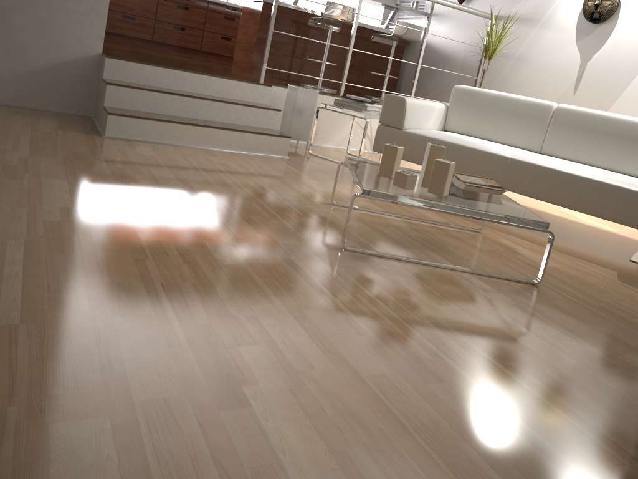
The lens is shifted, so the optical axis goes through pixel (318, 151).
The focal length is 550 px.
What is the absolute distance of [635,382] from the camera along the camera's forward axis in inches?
57.2

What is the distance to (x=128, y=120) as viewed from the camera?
129 inches

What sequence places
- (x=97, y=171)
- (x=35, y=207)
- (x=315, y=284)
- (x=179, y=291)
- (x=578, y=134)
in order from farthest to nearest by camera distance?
(x=578, y=134) → (x=97, y=171) → (x=35, y=207) → (x=315, y=284) → (x=179, y=291)

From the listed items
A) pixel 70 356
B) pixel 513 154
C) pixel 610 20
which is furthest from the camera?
pixel 610 20

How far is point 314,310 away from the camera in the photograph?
1.49 metres

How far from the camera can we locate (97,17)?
3750mm

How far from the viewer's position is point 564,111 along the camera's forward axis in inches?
138

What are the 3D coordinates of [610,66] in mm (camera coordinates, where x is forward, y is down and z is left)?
(4240, -665, -2264)

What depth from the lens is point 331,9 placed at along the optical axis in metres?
5.28

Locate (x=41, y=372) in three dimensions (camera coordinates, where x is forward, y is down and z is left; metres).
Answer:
(1.00, 0.40, 0.51)

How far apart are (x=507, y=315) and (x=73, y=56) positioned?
3.26m

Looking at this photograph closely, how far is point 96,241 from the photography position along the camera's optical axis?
166 centimetres

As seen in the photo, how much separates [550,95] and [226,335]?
418cm

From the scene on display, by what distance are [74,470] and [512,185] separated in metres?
2.69

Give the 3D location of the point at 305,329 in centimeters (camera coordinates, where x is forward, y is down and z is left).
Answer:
(137, 45, 3)

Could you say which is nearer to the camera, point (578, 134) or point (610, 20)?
point (578, 134)

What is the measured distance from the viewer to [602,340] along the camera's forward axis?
1.70 meters

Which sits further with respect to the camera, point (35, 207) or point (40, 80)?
point (40, 80)

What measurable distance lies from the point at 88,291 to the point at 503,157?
2.40 metres

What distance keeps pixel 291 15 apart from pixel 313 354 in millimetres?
4873

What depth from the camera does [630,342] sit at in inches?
67.8

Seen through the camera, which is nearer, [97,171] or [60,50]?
[97,171]

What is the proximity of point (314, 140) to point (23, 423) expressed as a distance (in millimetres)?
3928
